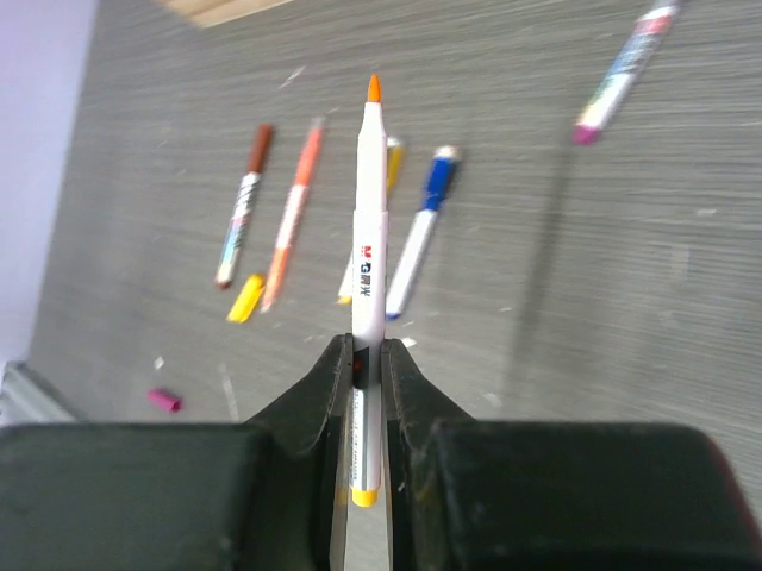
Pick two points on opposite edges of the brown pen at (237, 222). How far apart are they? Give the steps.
Physical span ≈ 14.0 cm
Opposite edges: (220, 288), (265, 125)
Span in pixels = sqrt((265 - 220)^2 + (288 - 125)^2) = 169 px
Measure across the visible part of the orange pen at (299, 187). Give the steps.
Physical span ≈ 15.5 cm
Opposite edges: (267, 311), (318, 117)
Span in pixels = sqrt((318 - 267)^2 + (311 - 117)^2) = 201 px
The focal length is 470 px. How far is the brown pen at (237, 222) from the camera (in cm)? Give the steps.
Distance = focal length * physical span / span in pixels = 470 * 14.0 / 169 = 38.9 cm
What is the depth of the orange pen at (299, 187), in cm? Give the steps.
Distance = focal length * physical span / span in pixels = 470 * 15.5 / 201 = 36.2 cm
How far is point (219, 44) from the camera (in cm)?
44.6
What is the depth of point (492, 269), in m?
0.27
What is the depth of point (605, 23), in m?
0.24
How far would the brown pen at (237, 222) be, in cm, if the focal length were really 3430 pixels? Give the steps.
Distance = focal length * physical span / span in pixels = 3430 * 14.0 / 169 = 284.1 cm
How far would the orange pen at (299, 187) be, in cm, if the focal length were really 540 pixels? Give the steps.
Distance = focal length * physical span / span in pixels = 540 * 15.5 / 201 = 41.6 cm
